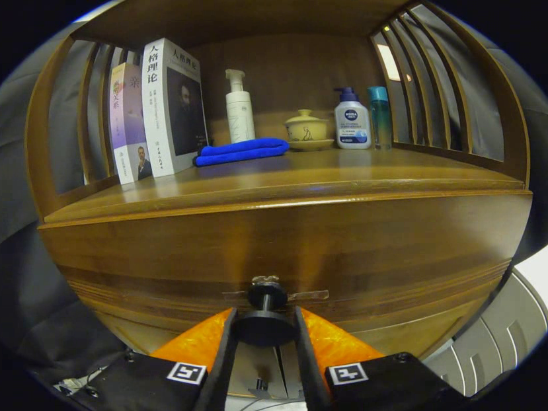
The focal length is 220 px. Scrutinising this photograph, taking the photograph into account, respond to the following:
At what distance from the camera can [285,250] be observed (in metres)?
0.127

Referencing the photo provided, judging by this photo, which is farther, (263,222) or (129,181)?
(129,181)

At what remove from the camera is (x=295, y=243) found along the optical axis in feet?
0.410

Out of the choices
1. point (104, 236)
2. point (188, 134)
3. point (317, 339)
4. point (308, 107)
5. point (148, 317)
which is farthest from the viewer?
point (308, 107)

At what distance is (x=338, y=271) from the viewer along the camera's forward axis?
13.0cm

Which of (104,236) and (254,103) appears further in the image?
(254,103)

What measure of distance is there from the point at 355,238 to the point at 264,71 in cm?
46.0

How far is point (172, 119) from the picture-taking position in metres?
0.262

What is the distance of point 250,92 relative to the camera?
0.410 m

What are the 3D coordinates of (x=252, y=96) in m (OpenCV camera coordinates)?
(-0.046, -0.274, 0.413)

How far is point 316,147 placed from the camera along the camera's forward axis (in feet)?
1.119

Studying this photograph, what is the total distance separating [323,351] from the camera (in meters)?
0.077

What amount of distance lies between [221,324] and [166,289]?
0.227ft

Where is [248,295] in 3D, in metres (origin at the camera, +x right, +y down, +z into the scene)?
(-0.017, 0.069, 0.132)

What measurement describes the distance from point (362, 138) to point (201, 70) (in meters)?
0.393

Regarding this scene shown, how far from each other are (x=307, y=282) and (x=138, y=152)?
30.9 cm

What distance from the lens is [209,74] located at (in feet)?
1.282

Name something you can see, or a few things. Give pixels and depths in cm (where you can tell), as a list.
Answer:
- countertop [307,177]
- teal bottle [381,118]: 31.7 cm
- folded blue cloth [242,150]: 30.0 cm
- white pump bottle [238,108]: 33.1 cm
- small lidded ceramic cup [307,129]: 32.7 cm
- white-and-blue pump bottle [352,121]: 33.6 cm
